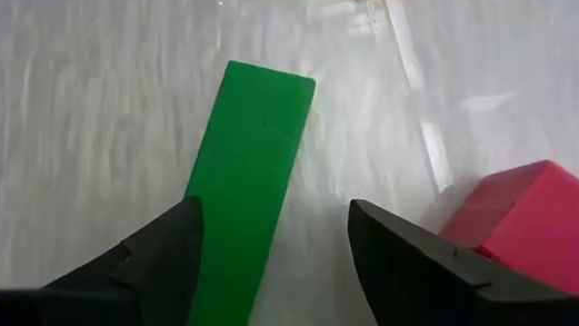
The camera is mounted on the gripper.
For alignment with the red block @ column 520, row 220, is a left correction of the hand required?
no
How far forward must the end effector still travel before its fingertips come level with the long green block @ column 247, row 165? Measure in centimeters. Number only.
0.8
